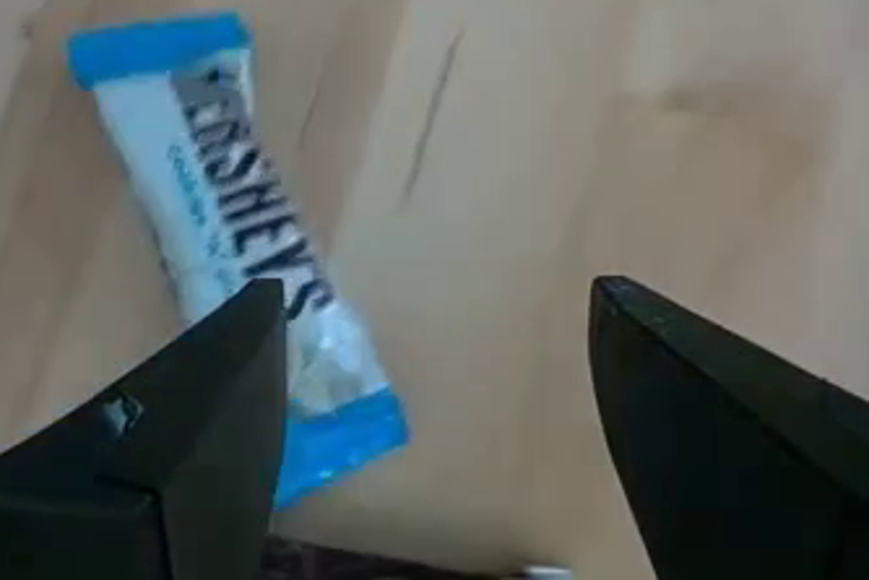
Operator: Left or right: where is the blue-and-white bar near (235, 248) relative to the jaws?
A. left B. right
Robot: A. left
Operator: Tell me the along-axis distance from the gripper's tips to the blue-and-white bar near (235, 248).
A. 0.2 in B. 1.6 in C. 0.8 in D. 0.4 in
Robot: B. 1.6 in
